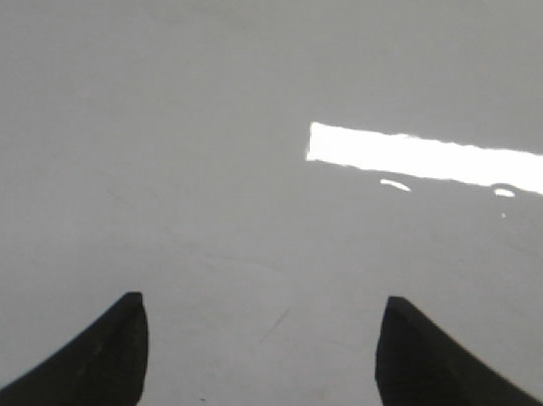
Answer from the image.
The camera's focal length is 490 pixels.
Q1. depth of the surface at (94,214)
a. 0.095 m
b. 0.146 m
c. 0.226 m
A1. c

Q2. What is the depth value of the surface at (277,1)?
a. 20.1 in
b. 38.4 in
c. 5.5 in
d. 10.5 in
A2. d

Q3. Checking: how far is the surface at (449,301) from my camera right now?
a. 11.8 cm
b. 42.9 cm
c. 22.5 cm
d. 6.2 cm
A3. c

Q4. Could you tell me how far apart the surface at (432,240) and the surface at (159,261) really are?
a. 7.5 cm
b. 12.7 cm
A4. b

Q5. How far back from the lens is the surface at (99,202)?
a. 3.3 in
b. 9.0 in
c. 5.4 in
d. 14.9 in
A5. b

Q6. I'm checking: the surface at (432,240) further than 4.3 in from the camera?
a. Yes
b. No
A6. a

